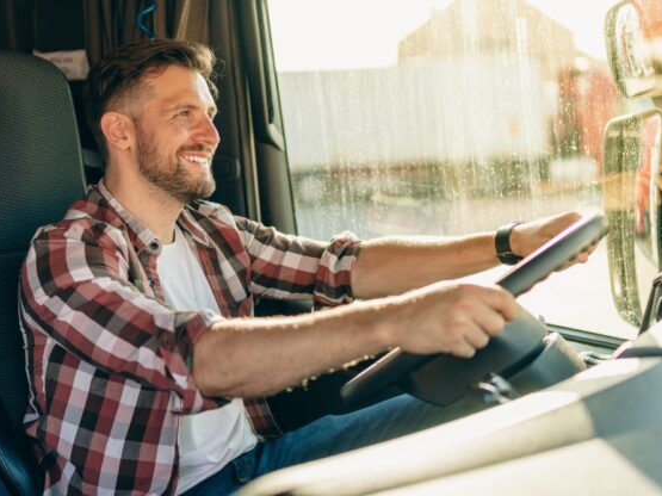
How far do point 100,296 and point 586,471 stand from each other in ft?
2.66

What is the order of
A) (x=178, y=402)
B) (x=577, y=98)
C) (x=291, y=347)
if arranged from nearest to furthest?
1. (x=291, y=347)
2. (x=178, y=402)
3. (x=577, y=98)

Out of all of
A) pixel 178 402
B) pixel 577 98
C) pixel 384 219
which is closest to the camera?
pixel 178 402

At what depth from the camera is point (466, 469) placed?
2.52 feet

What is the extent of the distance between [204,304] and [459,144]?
0.68 m

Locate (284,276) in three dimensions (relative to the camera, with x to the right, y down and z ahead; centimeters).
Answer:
(-11, 6, 190)

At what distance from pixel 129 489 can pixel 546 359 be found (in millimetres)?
735

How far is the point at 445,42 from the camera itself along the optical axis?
74.0 inches

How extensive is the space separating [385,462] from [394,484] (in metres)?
0.03

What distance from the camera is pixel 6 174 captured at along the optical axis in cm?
144

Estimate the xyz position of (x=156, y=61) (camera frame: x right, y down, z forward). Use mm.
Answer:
(-374, -401, 1805)

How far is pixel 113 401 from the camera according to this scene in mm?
1401

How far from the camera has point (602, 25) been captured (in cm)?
159

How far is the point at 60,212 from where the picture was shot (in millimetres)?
1564

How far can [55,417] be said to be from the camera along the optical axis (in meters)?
1.39

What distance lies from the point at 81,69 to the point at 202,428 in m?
1.08

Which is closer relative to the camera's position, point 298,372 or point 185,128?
point 298,372

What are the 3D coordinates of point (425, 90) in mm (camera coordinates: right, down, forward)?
(218, -366, 1947)

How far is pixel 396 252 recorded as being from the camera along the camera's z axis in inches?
72.3

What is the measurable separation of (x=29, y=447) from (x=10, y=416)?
0.07 m

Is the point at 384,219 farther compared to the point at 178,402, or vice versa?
the point at 384,219

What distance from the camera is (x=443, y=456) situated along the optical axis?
0.79m
